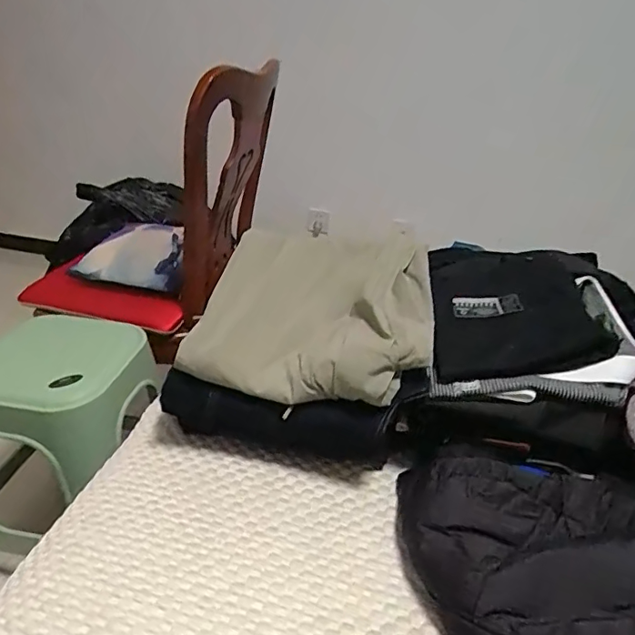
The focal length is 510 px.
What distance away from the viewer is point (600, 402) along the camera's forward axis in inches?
22.83

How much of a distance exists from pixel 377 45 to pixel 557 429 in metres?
0.564

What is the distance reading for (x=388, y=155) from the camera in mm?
1059

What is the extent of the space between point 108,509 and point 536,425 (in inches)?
20.15

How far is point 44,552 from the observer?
56.6cm

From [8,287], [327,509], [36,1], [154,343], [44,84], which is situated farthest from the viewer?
[8,287]

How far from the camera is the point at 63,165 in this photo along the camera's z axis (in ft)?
5.788

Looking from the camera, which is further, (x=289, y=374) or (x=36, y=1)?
(x=36, y=1)

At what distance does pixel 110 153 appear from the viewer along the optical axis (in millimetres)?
1664

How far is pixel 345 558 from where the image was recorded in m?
0.554

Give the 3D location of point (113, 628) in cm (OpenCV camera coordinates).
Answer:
(-19.2, 29.2, 47.6)

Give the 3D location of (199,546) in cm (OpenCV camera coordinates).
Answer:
(-12.9, 25.0, 55.4)

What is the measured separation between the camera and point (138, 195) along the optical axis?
1.710 meters

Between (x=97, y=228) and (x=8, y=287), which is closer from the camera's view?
(x=97, y=228)

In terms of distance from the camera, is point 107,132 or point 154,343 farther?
point 107,132

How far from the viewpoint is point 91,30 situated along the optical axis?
1423mm

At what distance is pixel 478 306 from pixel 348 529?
0.367m

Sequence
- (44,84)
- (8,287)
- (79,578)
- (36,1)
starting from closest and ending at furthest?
(79,578)
(36,1)
(44,84)
(8,287)

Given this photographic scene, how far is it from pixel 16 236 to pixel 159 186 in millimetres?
814

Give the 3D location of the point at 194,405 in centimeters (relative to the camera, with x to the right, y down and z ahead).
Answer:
(-15.8, 11.3, 65.0)

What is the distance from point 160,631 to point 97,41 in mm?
1510

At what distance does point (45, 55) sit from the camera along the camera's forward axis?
156.4cm

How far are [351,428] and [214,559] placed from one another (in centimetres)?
20.6
